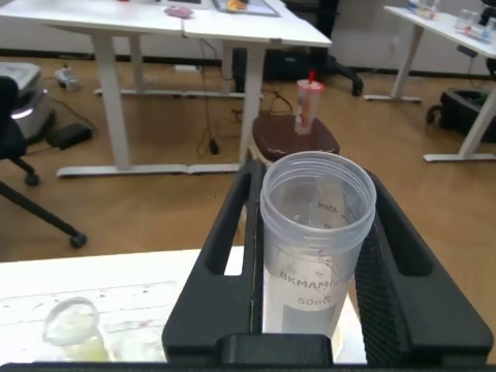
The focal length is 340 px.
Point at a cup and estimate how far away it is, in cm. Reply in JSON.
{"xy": [310, 88], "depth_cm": 110.1}
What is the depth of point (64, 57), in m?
2.71
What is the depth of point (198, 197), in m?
1.57
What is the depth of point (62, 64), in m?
2.60
